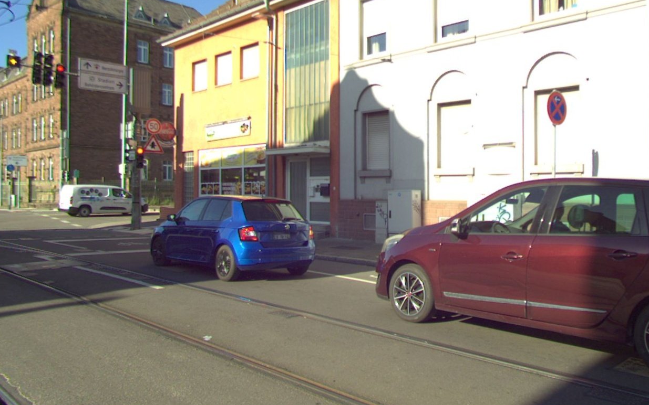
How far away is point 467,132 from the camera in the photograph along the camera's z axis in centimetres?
1256

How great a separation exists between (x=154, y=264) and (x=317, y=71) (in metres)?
8.12

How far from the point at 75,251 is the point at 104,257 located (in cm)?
194

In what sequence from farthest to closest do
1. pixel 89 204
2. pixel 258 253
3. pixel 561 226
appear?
pixel 89 204, pixel 258 253, pixel 561 226

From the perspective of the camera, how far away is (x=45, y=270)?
32.4 ft

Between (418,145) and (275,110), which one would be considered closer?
(418,145)

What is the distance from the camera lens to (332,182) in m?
15.6

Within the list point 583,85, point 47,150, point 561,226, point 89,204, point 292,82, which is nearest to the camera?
point 561,226

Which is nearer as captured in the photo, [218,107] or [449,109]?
[449,109]

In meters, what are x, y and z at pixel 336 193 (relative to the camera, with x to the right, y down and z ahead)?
(0.36, -0.26, 15.52)

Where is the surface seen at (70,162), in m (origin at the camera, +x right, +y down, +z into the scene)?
(-22.50, -3.50, 49.02)

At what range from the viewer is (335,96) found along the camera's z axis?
609 inches

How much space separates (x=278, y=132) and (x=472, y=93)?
726 centimetres

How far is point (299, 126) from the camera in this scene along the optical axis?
1683 cm

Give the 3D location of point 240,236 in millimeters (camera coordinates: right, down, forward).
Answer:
(-1304, 513, 8444)

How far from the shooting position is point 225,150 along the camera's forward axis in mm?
19941

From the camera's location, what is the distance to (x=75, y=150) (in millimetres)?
49300

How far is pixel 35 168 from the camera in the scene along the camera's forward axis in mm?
52905

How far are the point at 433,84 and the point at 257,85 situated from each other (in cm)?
741

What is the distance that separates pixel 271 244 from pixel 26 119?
181ft

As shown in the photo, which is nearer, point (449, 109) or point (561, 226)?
point (561, 226)

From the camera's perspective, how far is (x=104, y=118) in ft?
167

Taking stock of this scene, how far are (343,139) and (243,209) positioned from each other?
23.0 ft
